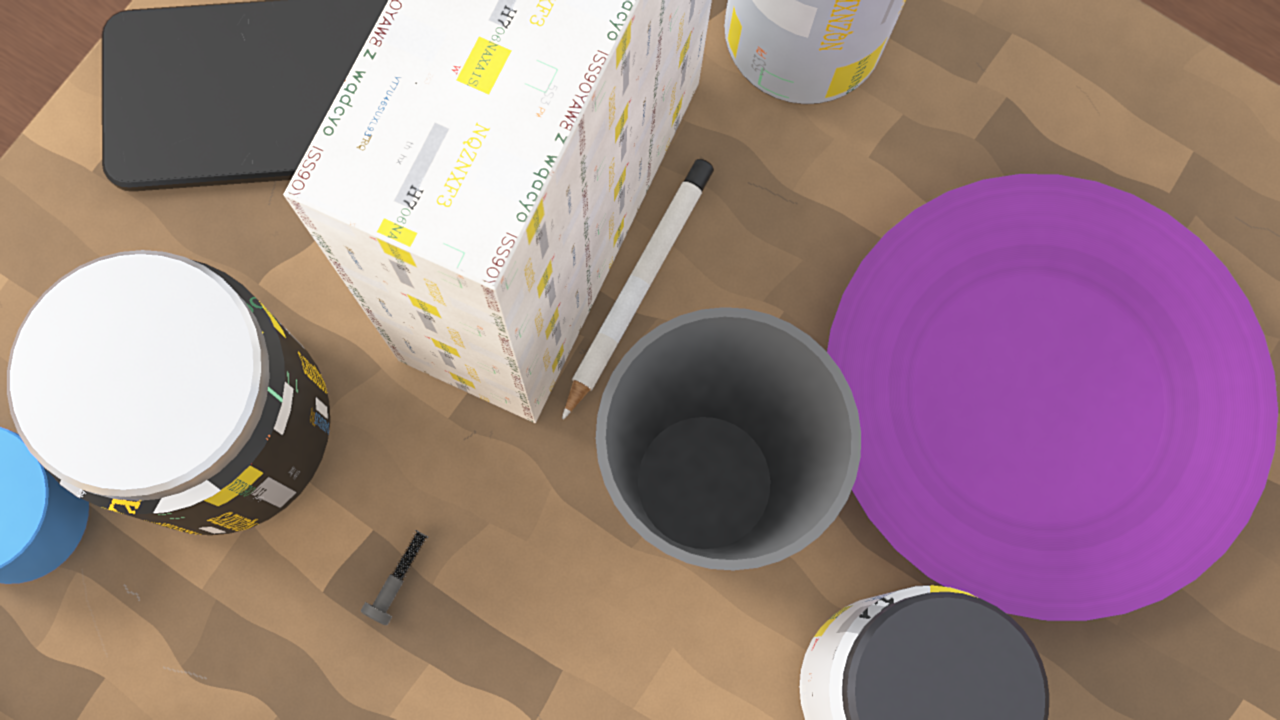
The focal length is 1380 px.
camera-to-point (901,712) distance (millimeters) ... 421
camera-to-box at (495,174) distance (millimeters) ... 349
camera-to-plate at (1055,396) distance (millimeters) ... 538
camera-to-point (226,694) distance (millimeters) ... 510
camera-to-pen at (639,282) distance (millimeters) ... 539
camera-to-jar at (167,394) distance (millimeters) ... 431
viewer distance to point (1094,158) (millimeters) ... 564
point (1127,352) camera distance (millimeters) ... 542
